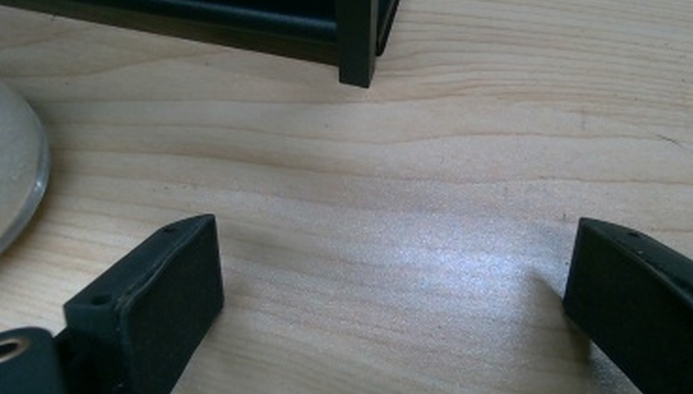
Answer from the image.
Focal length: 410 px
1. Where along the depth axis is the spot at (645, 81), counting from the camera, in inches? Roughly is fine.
Its depth is about 6 inches.
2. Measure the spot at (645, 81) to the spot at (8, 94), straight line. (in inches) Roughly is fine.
About 10 inches.
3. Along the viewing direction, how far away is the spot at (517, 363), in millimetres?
It's about 124 millimetres away.
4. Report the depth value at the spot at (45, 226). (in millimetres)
I'd estimate 155 millimetres.
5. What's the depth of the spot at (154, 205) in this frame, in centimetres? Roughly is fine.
16 centimetres or so.
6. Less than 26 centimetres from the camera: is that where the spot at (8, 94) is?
Yep
